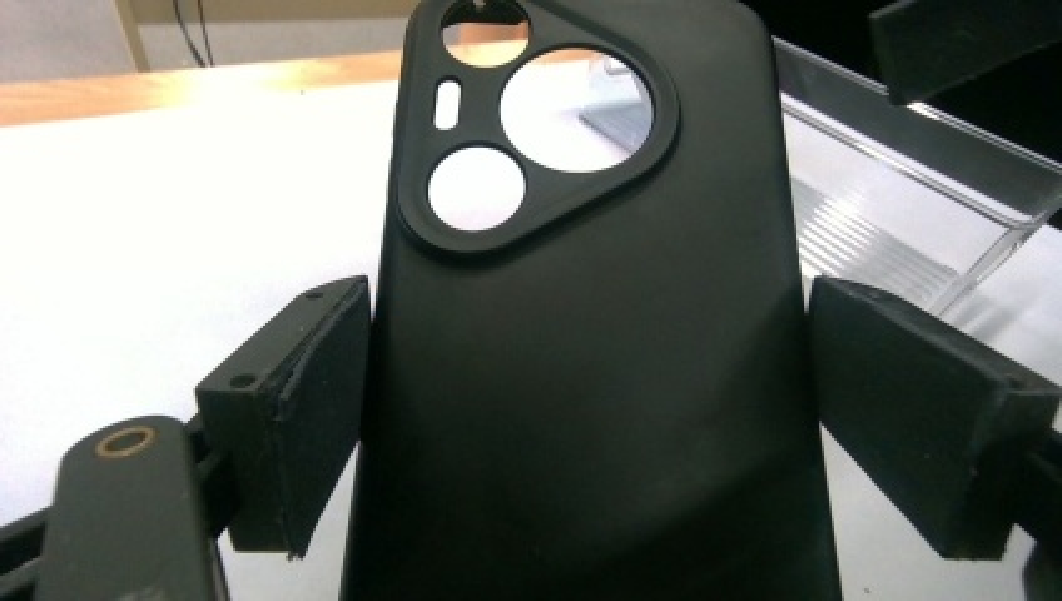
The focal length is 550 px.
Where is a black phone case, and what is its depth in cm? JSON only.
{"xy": [592, 457], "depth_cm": 7.9}
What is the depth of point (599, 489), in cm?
7.8
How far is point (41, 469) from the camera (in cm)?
15.8
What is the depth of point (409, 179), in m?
0.091
